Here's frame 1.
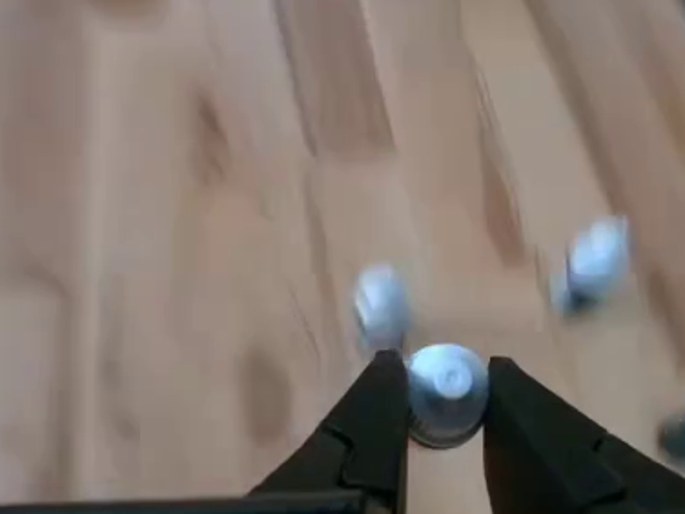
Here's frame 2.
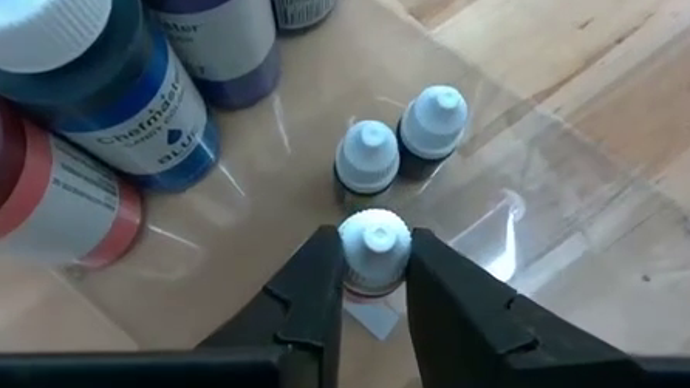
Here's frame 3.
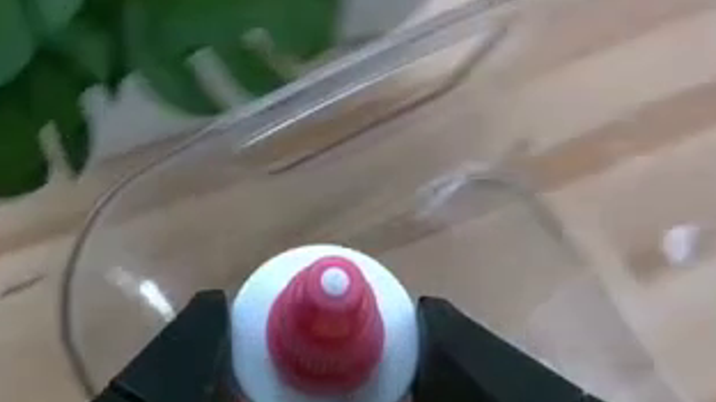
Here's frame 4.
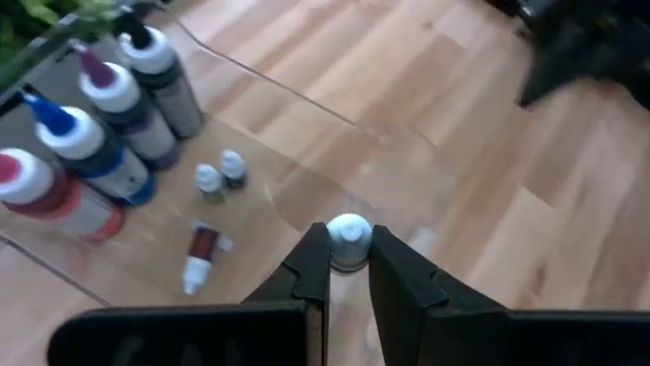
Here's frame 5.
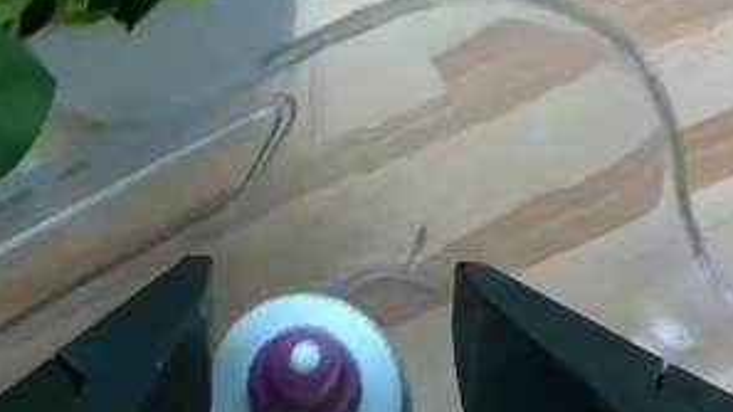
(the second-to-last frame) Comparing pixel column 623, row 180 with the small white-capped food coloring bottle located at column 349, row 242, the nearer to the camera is the small white-capped food coloring bottle located at column 349, row 242.
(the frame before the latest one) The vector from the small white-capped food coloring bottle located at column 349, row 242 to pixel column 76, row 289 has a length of twenty-five centimetres.
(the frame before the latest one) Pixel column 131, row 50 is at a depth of twenty-one centimetres.
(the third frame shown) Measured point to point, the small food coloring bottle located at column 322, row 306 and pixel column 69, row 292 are seventeen centimetres apart.
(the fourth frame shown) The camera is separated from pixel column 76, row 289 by twenty-four centimetres.
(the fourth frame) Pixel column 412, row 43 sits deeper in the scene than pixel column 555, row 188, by five centimetres.
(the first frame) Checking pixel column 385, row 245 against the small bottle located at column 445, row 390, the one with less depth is the small bottle located at column 445, row 390.
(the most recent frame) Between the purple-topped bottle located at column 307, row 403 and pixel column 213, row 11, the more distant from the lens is pixel column 213, row 11.
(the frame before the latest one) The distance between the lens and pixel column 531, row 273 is twenty-eight centimetres.
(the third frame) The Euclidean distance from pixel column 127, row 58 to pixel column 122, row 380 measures nine centimetres.
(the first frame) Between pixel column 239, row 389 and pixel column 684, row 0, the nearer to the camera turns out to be pixel column 239, row 389.
